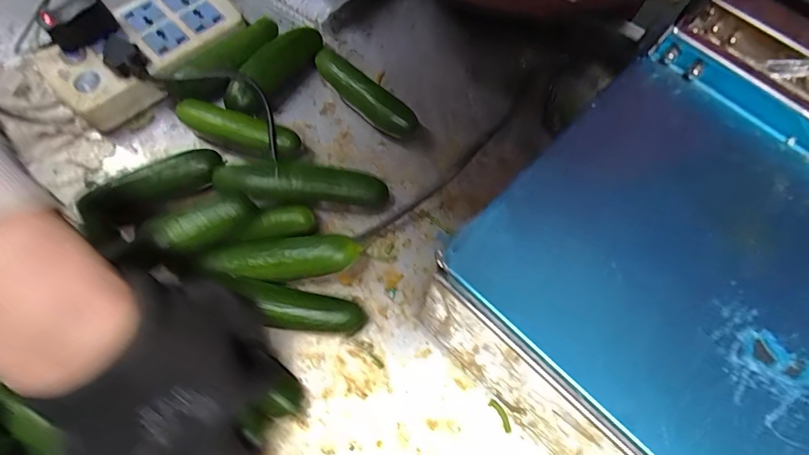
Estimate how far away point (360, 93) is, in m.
0.39
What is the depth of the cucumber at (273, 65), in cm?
42.0
